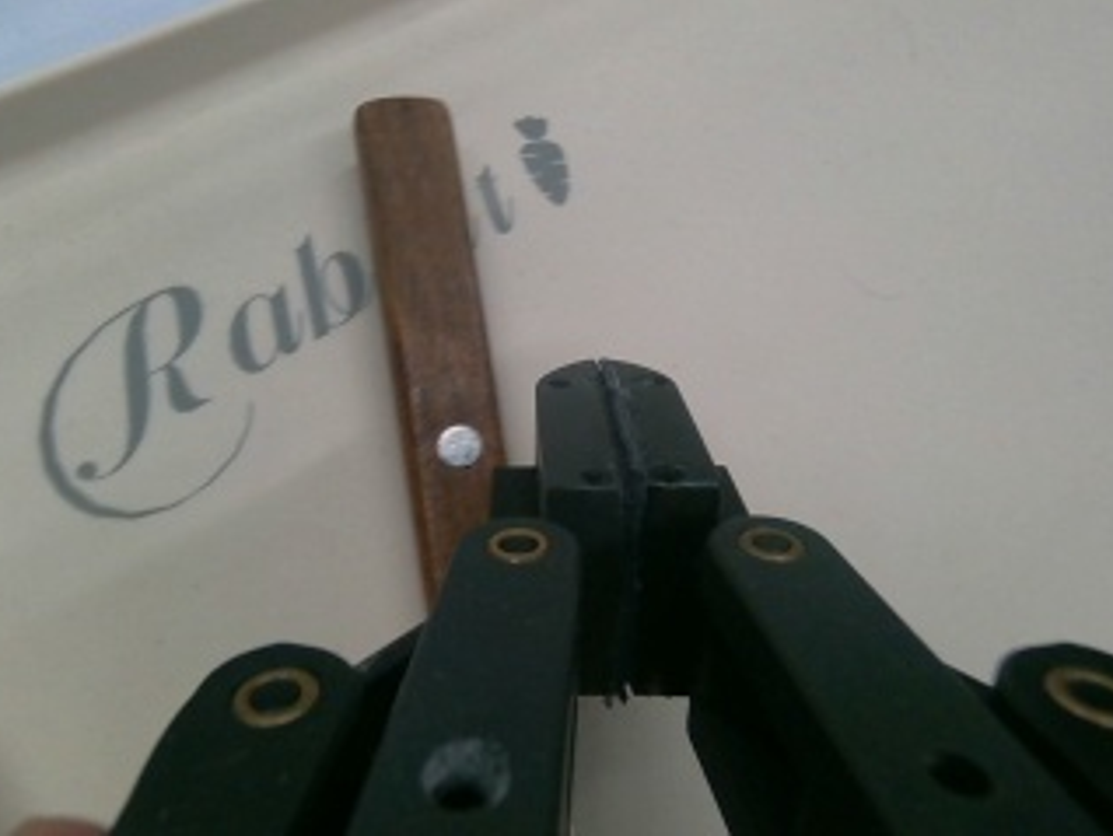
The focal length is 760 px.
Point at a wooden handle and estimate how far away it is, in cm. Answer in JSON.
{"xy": [404, 138], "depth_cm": 12.7}
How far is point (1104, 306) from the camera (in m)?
0.15
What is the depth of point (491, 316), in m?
0.13
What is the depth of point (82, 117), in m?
0.12
